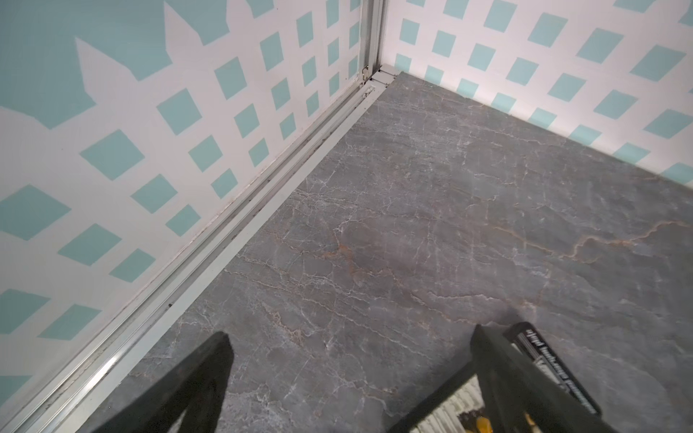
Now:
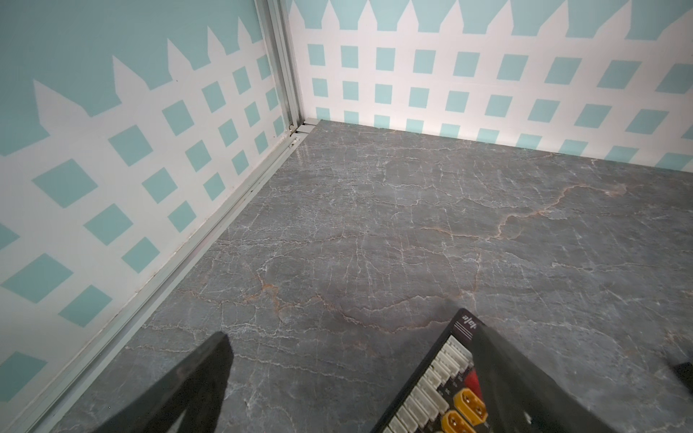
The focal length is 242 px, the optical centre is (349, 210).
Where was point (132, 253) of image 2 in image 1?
[218, 181]
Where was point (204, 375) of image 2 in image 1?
on the gripper
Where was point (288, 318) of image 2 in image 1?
[361, 282]
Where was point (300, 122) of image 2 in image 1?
[376, 68]
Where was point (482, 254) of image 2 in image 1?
[552, 271]
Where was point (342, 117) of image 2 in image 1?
[423, 72]
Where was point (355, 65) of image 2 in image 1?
[460, 15]
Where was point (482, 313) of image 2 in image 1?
[540, 327]
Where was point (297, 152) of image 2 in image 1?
[374, 107]
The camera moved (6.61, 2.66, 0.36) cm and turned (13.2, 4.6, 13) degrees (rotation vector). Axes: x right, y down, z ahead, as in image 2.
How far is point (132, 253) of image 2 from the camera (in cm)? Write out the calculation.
Match in image 1: (218, 181)
Lens distortion: small
Corrected for the turn = (218, 181) rotated by (-13.2, -4.6, -13) degrees = (193, 271)
Shift in x = 193 − 132 = 61 px
Pixels from centre = 193 − 349 = -156 px
Depth = (focal length × move right − pixels from centre × move ahead) ÷ shift = (242 × 6.61 − (-156) × 0.36) ÷ 61 = (1599.62 − (-56.16)) ÷ 61 = 1655.78 ÷ 61 = 27.1 cm
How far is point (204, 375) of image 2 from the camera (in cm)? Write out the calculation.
Match in image 1: it moves with the camera, so can't triangulate
Estimated depth ≈ 8.1 cm
